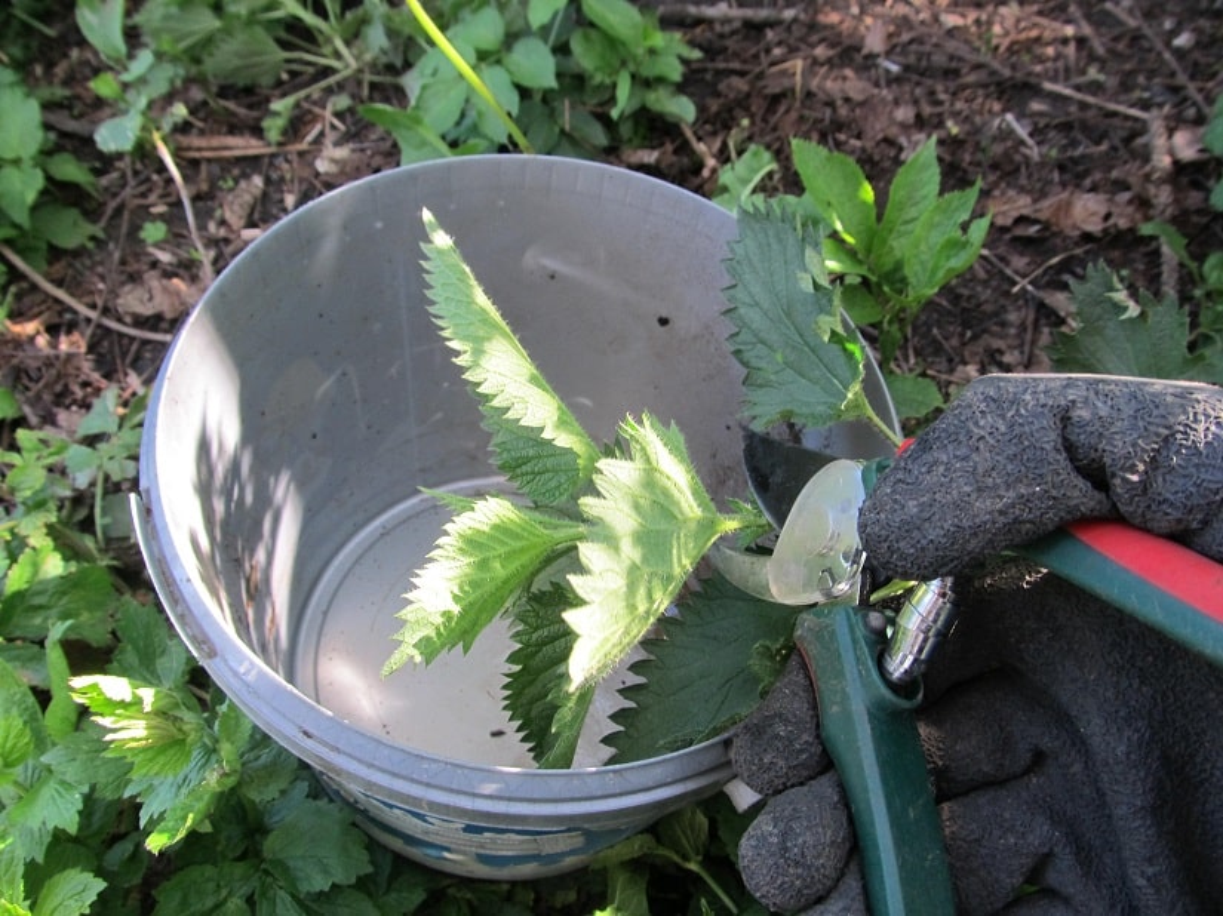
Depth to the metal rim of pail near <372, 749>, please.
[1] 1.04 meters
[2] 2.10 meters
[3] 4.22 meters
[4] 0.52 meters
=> 4
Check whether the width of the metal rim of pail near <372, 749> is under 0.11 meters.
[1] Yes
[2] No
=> 2
